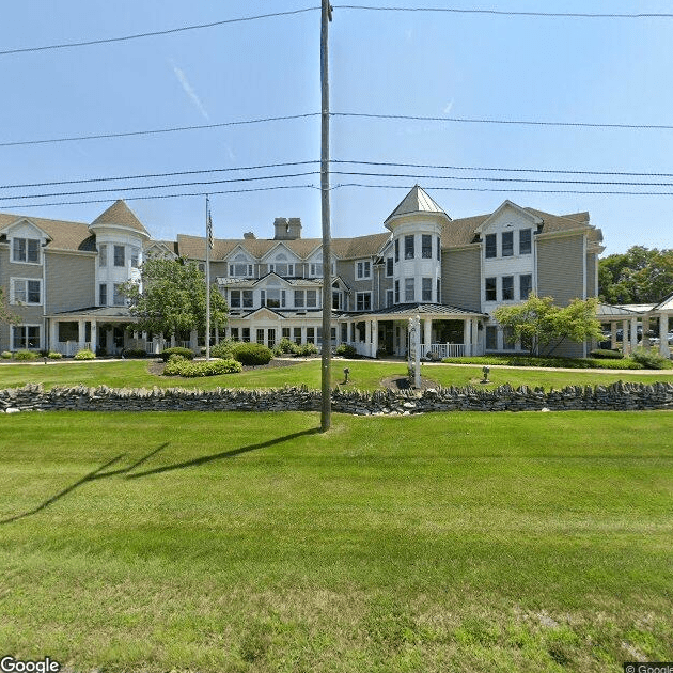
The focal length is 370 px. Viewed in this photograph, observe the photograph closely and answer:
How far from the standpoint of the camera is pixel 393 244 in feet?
98.1

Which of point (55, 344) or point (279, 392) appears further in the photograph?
point (55, 344)

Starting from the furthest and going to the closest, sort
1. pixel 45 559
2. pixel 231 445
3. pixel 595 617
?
pixel 231 445
pixel 45 559
pixel 595 617

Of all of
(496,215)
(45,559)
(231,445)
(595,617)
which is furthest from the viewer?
(496,215)

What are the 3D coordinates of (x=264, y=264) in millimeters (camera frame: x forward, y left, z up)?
(37569, 7366, 7375)

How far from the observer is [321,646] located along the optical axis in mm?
3153

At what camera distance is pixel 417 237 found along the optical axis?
91.8 feet

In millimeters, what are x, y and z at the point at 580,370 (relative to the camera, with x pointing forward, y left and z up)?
(18710, -12372, -1699)

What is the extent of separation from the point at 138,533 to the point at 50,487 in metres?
2.82

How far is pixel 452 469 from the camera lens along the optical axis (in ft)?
23.1

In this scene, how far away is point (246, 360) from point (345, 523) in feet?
52.9

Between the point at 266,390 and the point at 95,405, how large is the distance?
17.2 feet

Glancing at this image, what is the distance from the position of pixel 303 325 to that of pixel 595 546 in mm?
28055

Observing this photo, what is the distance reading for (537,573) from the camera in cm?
407

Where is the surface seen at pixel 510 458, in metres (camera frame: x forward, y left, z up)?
(7.50, -3.53, -2.48)

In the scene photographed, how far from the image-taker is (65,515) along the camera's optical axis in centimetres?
554

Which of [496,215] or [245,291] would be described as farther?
[245,291]

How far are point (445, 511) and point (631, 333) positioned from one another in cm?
2714

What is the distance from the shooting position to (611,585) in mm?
3832

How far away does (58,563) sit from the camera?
14.3 ft

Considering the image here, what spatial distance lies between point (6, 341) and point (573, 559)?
122 ft

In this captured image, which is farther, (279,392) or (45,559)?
(279,392)

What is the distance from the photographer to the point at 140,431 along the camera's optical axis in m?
9.52
